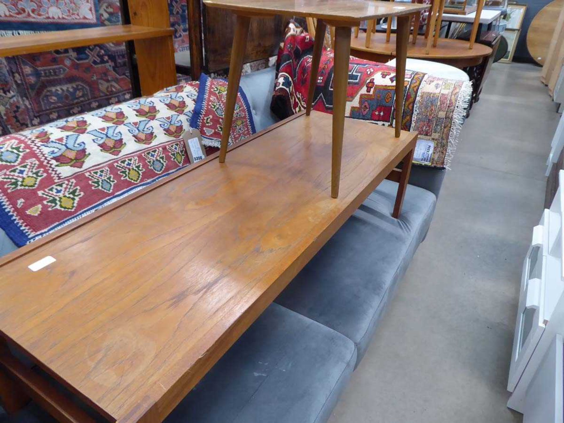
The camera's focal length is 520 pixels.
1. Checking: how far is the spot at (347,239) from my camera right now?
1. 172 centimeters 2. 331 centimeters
1.
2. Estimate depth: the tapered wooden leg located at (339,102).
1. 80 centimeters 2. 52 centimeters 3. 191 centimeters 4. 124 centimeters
4.
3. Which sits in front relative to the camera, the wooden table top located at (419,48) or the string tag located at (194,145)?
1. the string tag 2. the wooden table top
1.
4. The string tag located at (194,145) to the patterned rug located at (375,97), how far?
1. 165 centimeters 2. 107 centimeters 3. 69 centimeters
3.
